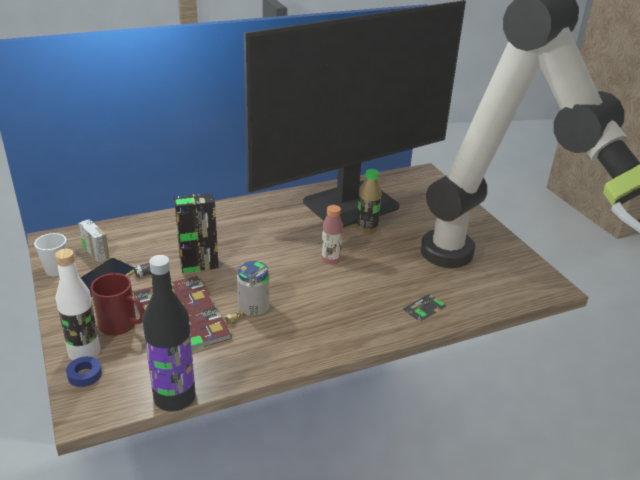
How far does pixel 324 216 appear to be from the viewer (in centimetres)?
176.3

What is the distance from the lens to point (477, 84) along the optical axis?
4.454 metres

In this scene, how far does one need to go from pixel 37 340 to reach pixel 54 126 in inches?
50.85

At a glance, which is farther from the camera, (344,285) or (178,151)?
(178,151)

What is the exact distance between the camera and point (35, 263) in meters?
1.566

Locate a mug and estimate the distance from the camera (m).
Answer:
(116, 307), 1.340 m

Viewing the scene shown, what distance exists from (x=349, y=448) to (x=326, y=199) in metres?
0.940

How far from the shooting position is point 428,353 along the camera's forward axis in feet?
8.892

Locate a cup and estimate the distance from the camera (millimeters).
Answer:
(49, 250), 1480 millimeters

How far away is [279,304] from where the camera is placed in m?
1.477

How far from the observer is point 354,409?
245.4cm

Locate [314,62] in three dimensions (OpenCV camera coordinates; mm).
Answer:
(-12, -398, 1542)

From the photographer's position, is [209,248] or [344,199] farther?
[344,199]

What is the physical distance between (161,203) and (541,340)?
1687 mm

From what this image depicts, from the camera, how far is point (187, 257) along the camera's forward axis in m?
1.536

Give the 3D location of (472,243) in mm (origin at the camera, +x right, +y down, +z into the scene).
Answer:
(363, 8, 1638)

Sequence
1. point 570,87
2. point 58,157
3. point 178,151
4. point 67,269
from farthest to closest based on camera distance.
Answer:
point 178,151
point 58,157
point 570,87
point 67,269

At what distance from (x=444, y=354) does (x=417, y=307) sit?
129.3 centimetres

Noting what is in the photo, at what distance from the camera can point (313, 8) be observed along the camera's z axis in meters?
4.008
